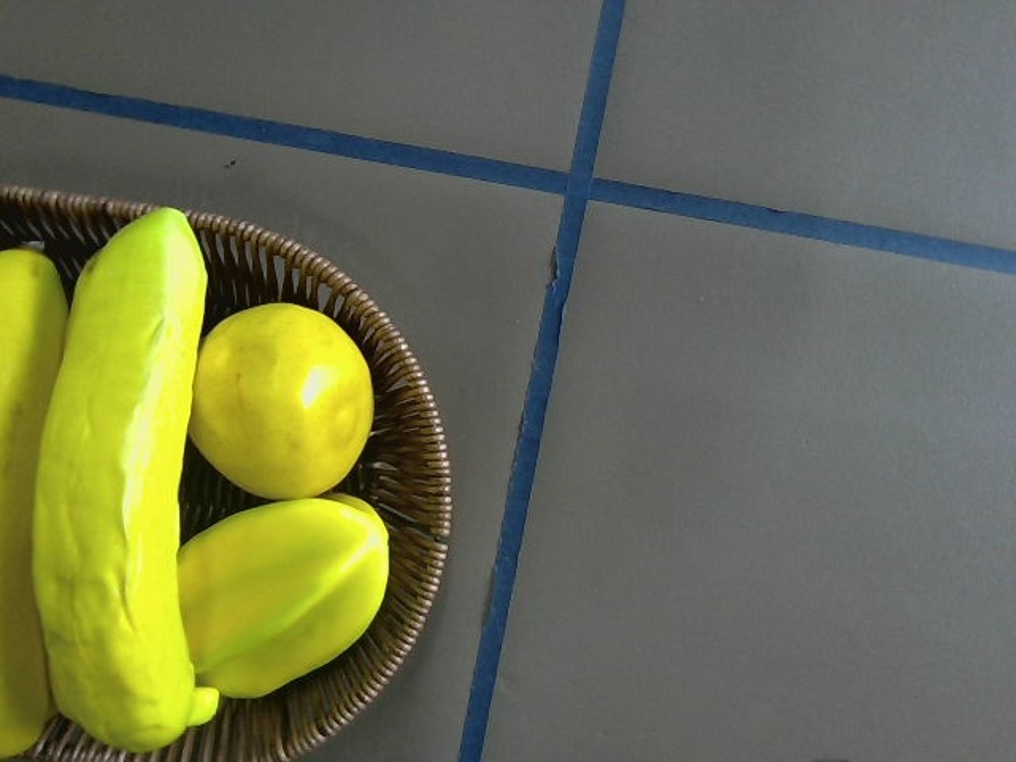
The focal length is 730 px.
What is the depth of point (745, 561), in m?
0.331
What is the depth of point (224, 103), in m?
0.338
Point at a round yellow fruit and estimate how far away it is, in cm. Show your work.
Position in the image: (283, 400)
Endpoints: (281, 304), (281, 499)
Size in pixels = 499 - 304 = 195 px
Actual size ≈ 7.1 cm
Distance from the camera = focal length · actual size / size in pixels = 730 · 7.1 / 195 = 26.6 cm
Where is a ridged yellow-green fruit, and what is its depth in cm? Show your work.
Position in the image: (283, 592)
Endpoints: (268, 506), (305, 673)
Size in pixels = √((305 - 268)² + (673 - 506)²) = 171 px
Actual size ≈ 6.3 cm
Distance from the camera = focal length · actual size / size in pixels = 730 · 6.3 / 171 = 26.9 cm
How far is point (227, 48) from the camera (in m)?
0.338
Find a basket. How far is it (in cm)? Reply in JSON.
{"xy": [416, 475], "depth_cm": 30.2}
